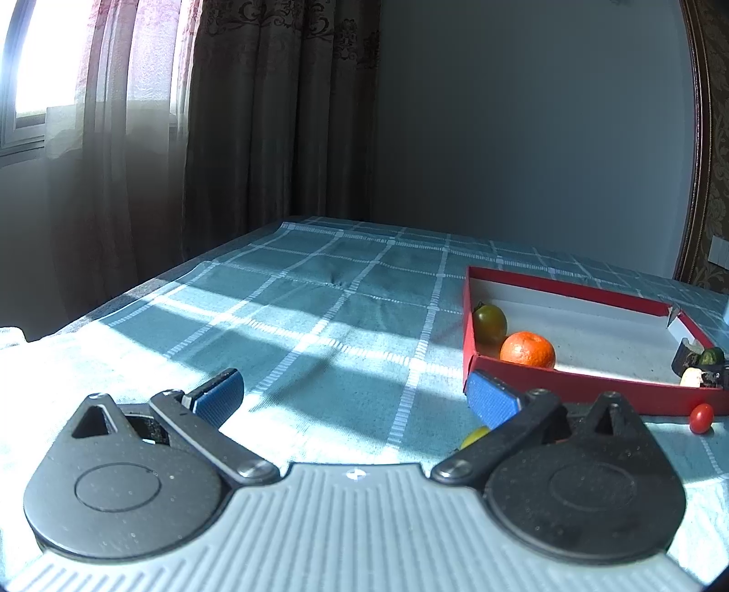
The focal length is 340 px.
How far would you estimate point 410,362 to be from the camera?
253 mm

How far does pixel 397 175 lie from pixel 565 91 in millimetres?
733

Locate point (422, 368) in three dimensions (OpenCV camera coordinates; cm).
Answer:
(4.9, 5.9, 24.7)

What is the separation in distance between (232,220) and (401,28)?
102.0cm

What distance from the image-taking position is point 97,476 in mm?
46

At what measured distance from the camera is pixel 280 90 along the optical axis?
75.2 cm

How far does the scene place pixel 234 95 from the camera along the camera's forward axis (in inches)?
28.36

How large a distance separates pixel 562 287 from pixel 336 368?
284mm

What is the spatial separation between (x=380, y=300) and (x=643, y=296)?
18.14 inches

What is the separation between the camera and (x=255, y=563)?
36 mm

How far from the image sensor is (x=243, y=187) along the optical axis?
2.713ft

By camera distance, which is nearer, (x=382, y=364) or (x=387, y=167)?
(x=382, y=364)

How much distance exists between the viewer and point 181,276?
0.37 metres

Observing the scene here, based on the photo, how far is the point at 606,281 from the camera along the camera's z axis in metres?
0.47

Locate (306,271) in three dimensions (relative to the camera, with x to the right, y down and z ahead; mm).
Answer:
(-60, -22, 409)

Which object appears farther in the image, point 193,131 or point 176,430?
point 193,131

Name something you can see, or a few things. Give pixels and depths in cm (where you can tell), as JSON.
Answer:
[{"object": "red cherry tomato", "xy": [700, 418]}, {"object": "tray", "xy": [570, 287], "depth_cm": 34.5}, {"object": "yellow-green fruit", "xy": [474, 437]}, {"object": "green tomato", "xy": [490, 321], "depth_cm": 26.5}]
